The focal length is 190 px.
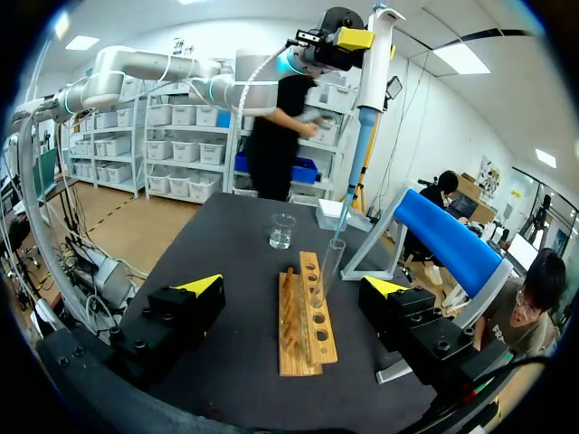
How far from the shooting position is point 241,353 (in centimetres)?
24.3

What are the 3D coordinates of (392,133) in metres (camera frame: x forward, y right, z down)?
(2.235, 1.371, -1.088)

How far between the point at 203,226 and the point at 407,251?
1796 millimetres

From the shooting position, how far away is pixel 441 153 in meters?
2.364

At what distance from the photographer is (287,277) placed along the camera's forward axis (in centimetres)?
37.5

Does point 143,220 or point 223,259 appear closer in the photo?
point 223,259

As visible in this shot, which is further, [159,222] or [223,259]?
[159,222]

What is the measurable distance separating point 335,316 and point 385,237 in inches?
94.02

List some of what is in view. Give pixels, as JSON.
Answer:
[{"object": "pipette", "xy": [366, 86]}, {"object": "clear test tube", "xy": [326, 268]}]

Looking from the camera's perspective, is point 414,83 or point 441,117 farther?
point 441,117

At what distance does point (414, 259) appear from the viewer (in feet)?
5.909

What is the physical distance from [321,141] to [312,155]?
0.589 metres

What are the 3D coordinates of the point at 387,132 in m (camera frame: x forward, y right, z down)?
(2.234, 1.296, -1.090)

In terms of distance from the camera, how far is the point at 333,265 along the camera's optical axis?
0.237 metres

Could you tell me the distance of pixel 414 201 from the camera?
33.0cm

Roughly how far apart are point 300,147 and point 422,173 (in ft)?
6.584

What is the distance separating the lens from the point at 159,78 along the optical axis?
14.92 inches

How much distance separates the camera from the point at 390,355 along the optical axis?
25.9 centimetres
